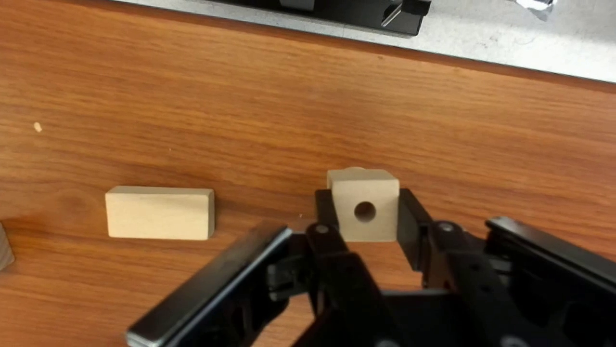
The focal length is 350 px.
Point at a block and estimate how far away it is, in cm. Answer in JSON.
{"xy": [152, 212], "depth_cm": 20.9}
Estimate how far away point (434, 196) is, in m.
0.225
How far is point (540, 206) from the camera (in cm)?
22.8
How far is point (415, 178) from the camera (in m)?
0.223
